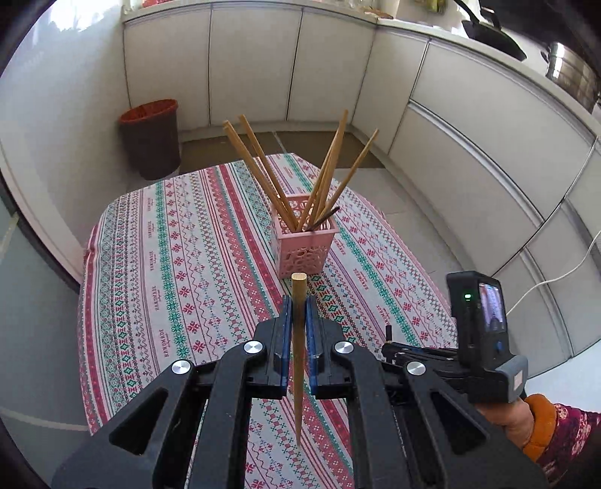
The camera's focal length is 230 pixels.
Camera-to-brown bin located at (x=150, y=138) range? No need to be exact. Say it as you would aloud. Answer: sixty-eight centimetres
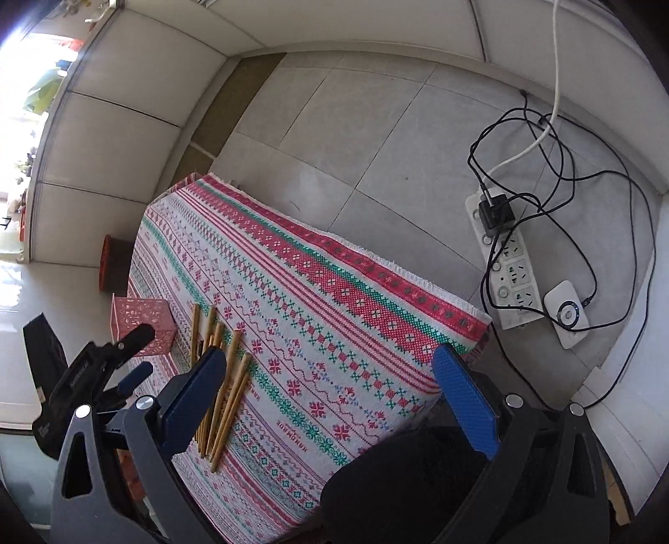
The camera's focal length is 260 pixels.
Camera-to-holder located at (x=150, y=312) range? No need to be exact. Say it as you would aloud. Answer: thirty-three centimetres
